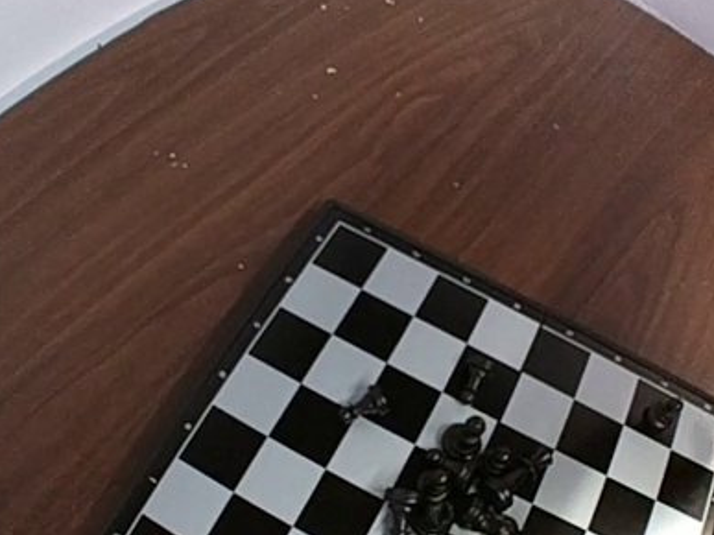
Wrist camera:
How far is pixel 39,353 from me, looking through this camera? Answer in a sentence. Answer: From where the picture was taken, pixel 39,353 is about 12.4 inches away.
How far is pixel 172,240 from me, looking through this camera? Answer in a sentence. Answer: From where the picture was taken, pixel 172,240 is about 14.2 inches away.
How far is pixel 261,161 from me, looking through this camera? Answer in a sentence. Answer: From where the picture was taken, pixel 261,161 is about 15.7 inches away.
